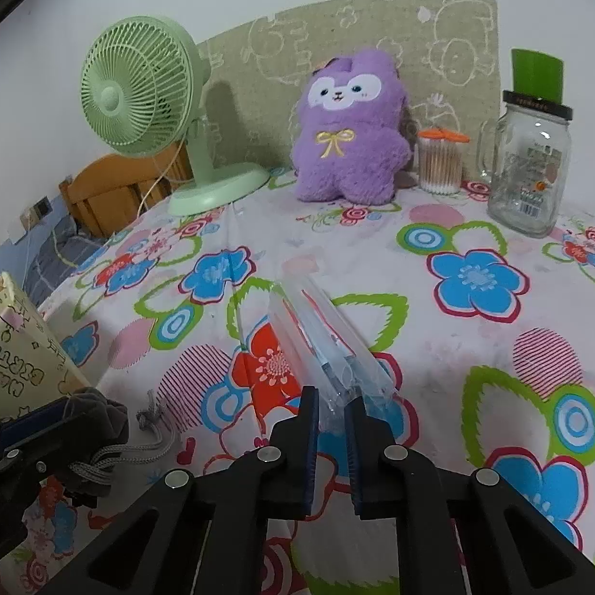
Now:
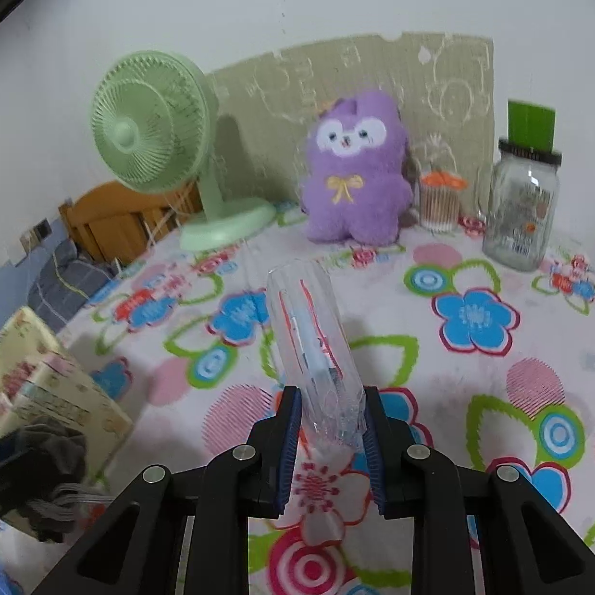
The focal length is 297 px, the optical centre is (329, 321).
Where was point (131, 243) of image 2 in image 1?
[129, 218]
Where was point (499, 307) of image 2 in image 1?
[505, 270]
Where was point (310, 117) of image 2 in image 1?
[304, 79]
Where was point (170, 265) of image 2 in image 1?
[155, 230]
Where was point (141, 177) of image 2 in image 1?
[125, 139]
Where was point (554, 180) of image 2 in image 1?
[565, 138]
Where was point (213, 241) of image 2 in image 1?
[200, 205]
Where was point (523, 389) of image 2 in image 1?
[533, 363]
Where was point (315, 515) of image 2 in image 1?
hidden
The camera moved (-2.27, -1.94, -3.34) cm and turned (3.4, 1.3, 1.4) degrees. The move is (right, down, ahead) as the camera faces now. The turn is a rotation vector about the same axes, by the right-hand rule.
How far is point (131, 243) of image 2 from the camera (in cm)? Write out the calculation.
Same point in image 1: (129, 218)
Lens distortion: too large to triangulate
Estimated depth ≈ 76.1 cm
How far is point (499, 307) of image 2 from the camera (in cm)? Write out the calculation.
Same point in image 1: (505, 270)
Lens distortion: too large to triangulate
Estimated depth ≈ 24.6 cm
